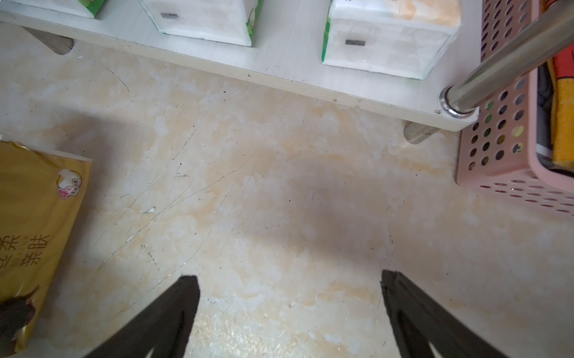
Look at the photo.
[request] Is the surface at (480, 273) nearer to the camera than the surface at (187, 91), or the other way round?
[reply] the surface at (480, 273)
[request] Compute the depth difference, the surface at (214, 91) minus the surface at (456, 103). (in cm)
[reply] 8.6 cm
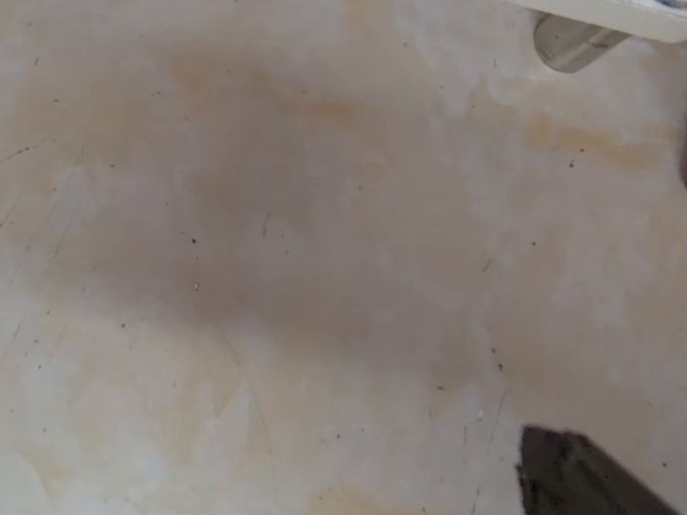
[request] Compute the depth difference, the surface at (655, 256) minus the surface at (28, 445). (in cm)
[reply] 5.7 cm
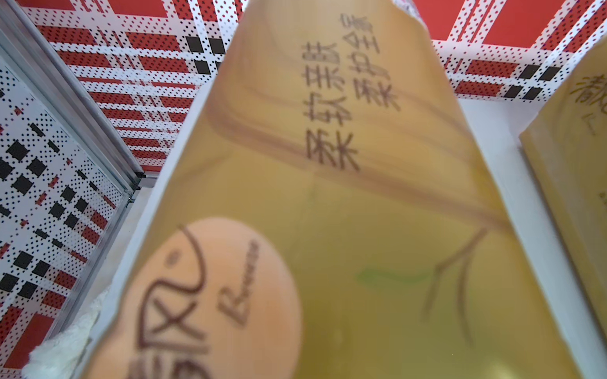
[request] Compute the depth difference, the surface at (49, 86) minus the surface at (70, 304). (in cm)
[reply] -9.9 cm
